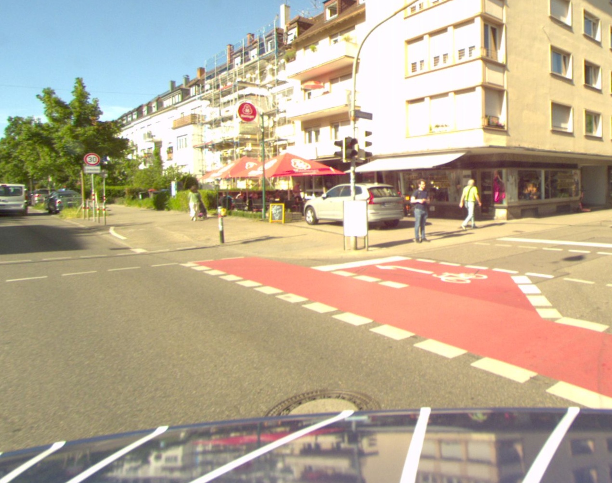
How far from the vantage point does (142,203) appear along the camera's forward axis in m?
36.1

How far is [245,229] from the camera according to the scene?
58.7 feet

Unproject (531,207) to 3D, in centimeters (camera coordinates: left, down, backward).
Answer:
(-1011, -138, -1780)

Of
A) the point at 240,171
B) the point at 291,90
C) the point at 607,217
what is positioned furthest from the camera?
the point at 291,90

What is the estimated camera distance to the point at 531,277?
7.28m

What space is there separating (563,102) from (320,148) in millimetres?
14132

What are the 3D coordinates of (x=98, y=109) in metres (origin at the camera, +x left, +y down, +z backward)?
(10.71, -7.37, -27.34)

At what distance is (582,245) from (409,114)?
11.1 meters

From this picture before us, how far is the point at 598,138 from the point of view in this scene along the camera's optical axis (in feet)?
68.4

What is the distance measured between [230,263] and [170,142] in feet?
145

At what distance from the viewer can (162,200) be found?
3138cm

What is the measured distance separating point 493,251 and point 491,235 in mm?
3294

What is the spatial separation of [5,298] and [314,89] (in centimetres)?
2252

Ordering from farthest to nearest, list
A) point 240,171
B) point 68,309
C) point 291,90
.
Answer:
point 291,90, point 240,171, point 68,309

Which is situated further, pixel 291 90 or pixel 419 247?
pixel 291 90

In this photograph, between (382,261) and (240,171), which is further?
(240,171)

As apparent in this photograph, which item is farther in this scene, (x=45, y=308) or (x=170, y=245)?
(x=170, y=245)

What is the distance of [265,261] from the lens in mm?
11158

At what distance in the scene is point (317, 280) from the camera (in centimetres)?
834

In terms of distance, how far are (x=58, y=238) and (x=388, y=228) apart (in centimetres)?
1152

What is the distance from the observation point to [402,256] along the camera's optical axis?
35.1 ft

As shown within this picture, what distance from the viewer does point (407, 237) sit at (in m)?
13.6

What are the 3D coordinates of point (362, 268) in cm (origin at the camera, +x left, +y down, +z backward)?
(-128, 57, -938)
